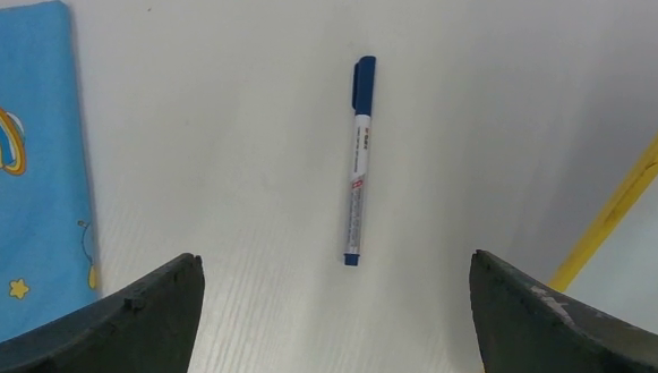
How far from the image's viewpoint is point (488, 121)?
13.11 inches

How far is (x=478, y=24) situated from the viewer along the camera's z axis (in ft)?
1.134

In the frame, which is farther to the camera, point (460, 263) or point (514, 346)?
point (460, 263)

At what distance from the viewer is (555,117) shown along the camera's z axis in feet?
1.092

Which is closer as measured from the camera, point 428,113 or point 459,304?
point 459,304

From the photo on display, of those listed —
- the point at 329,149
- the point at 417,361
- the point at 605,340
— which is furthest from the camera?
the point at 329,149

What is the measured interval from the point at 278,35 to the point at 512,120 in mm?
172

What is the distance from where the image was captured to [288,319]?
31.3 cm

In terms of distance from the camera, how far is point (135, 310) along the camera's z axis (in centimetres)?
10.1

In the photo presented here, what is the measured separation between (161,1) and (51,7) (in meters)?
0.072

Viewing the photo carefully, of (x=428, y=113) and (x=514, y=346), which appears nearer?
(x=514, y=346)

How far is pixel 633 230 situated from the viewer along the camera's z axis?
0.170 m

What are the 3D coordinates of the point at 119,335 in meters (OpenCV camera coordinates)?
(-0.040, 0.029, 0.094)

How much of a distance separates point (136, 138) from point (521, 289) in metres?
0.292

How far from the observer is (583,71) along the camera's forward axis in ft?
1.110

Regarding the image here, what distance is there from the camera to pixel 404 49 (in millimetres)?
343

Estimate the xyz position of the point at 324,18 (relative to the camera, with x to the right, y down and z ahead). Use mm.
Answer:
(-3, -118, 348)

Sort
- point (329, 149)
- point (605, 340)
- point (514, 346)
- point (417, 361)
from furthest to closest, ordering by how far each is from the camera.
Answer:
point (329, 149), point (417, 361), point (514, 346), point (605, 340)

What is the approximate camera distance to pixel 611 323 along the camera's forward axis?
0.089 meters

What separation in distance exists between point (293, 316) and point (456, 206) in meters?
0.129

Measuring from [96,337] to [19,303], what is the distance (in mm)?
269

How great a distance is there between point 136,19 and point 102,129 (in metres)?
0.082

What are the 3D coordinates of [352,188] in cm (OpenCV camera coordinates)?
(1.6, 0.2, 32.0)
